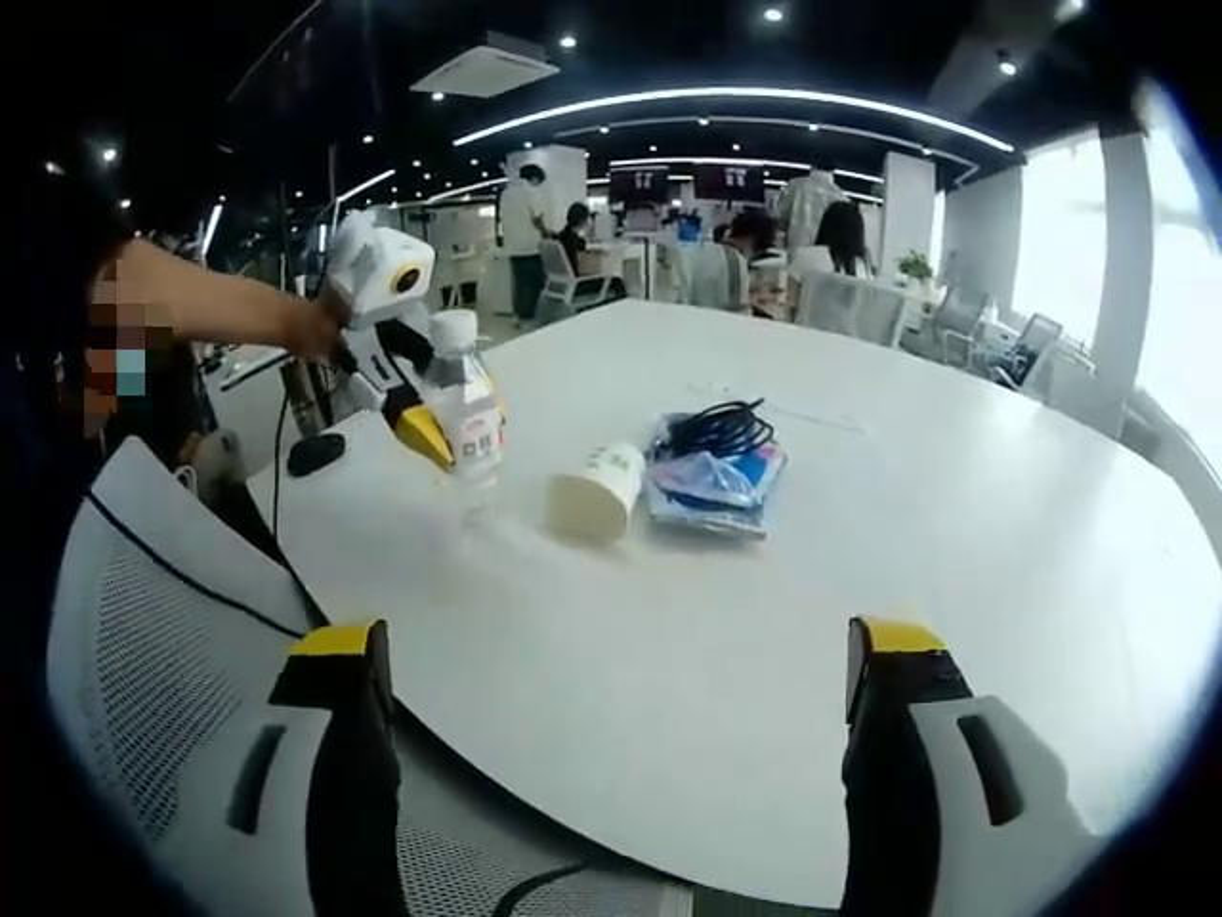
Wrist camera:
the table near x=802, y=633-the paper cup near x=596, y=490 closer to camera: the table
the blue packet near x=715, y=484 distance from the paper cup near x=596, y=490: 11.4 centimeters
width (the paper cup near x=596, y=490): 6.9 centimeters
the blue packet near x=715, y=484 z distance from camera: 36.2 centimeters
